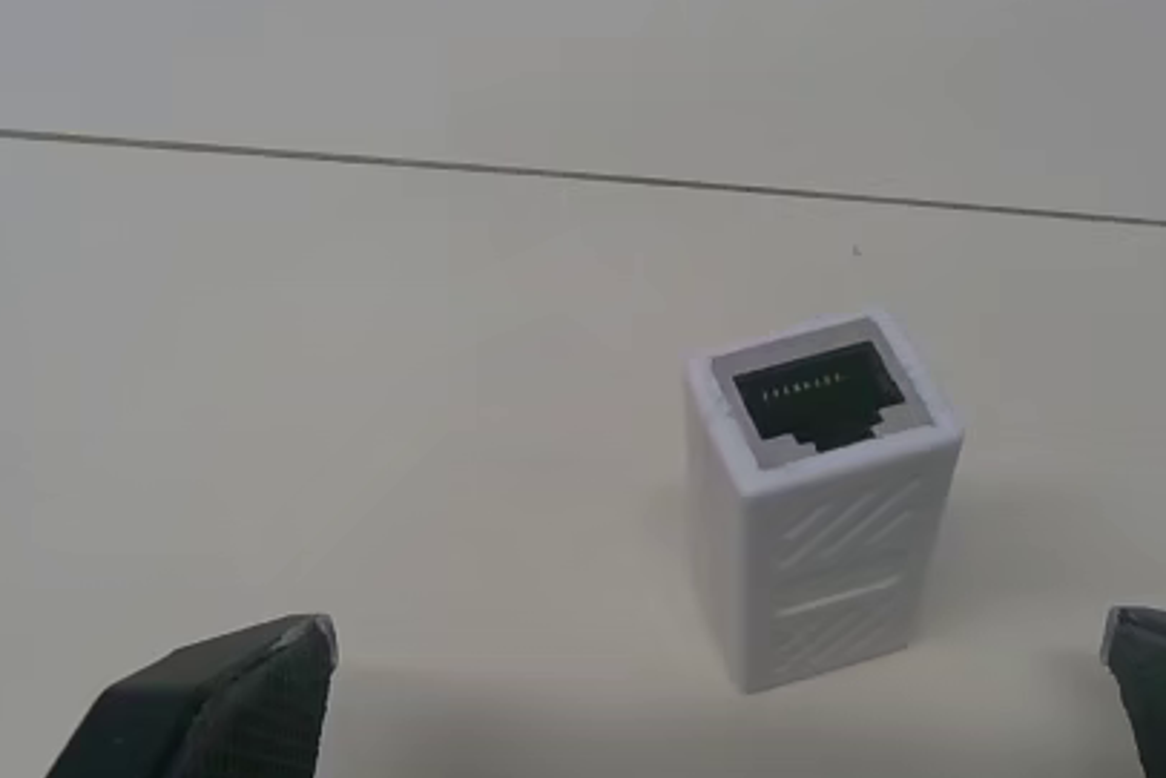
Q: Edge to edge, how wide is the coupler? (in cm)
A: 2.5 cm
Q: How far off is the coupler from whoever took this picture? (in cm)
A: 9.2 cm
